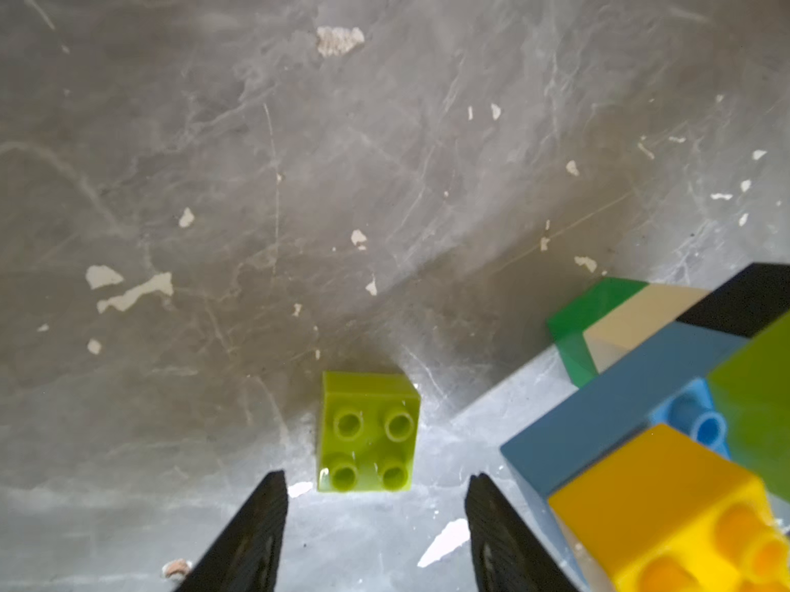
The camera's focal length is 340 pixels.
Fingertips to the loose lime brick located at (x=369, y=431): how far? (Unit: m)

Distance is 0.018 meters.

